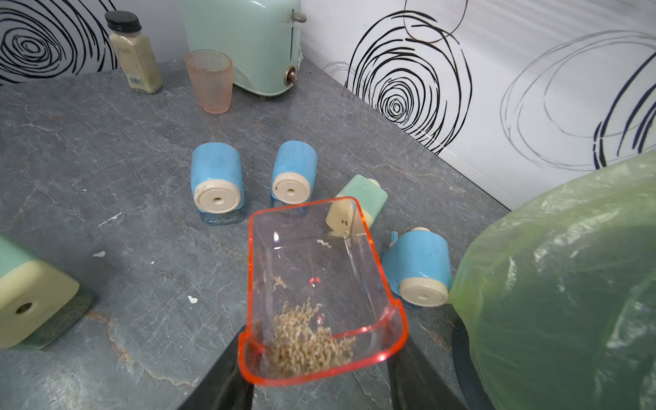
Tell me how far into the scene pixel [524, 219] sits, measured from the camera. (in inches) Roughly is fine.
8
Tell me if pixel [64, 211] is farther away than pixel [116, 63]. (yes/no)
no
How much more distant from the viewpoint is pixel [268, 131] than pixel [544, 271]? (in inches) Roughly is fine.
12
Determine whether pixel [395, 108] or pixel [502, 62] is closer to the camera.
pixel [502, 62]
Let me check the distance from pixel [116, 63] to pixel [64, 211]. (in inches) Roughly is fine.
16
